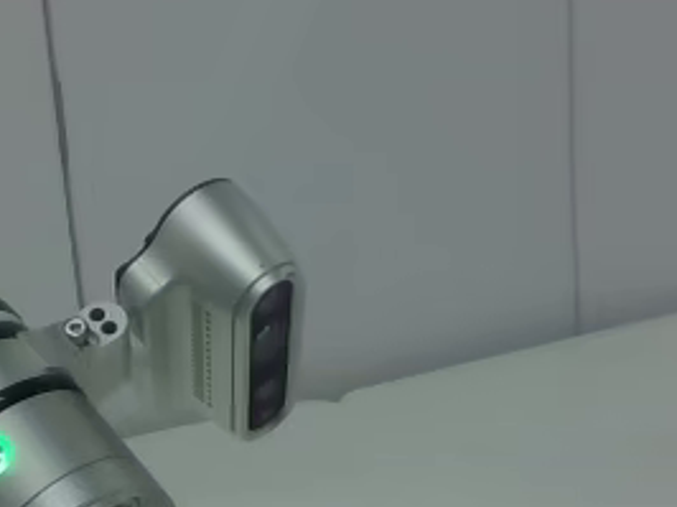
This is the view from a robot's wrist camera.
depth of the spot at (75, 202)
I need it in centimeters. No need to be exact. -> about 95 centimeters
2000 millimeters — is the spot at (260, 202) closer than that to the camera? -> yes
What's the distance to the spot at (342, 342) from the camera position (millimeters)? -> about 1056 millimeters
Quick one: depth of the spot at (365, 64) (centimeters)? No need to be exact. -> about 103 centimeters
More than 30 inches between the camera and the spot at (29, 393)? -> no
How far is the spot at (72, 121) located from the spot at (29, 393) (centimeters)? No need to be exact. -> about 49 centimeters
